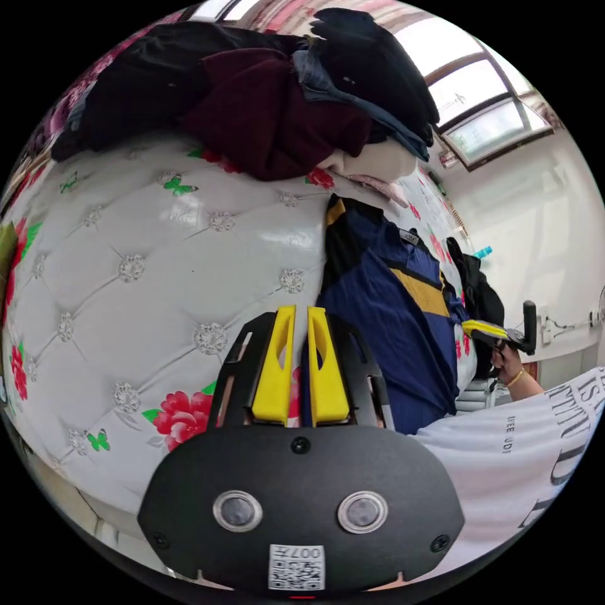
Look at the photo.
Need depth of pixel <312, 219> from the camera. Round it.
=> about 33cm
Need depth of pixel <324, 271> from the camera. Round it.
=> about 31cm
Need depth of pixel <154, 279> from the camera. Round it.
=> about 18cm
Need depth of pixel <205, 166> from the camera. Round it.
=> about 25cm
Need depth of pixel <296, 215> from the camera. Round it.
=> about 32cm
Need depth of pixel <437, 374> from the camera. Round it.
=> about 41cm
